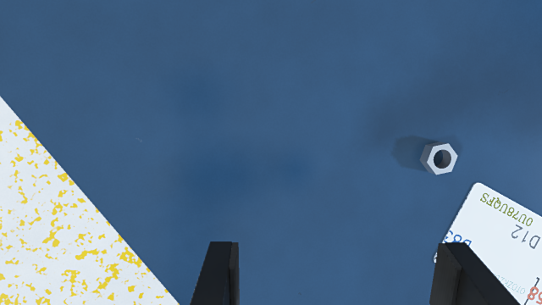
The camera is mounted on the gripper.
Q: Distance of the point at column 92, row 123 from the lens, in metres?
A: Around 0.216 m.
Q: For this image, is the point at column 3, row 143 less than 0.3 m away from the camera? Answer yes or no.
A: Yes.
Q: Find the depth of the nut at column 445, row 161. I need it in metres.
A: Around 0.245 m.
Q: In this picture, how far from the camera is the card at column 502, row 241, in metres?
A: Around 0.262 m.
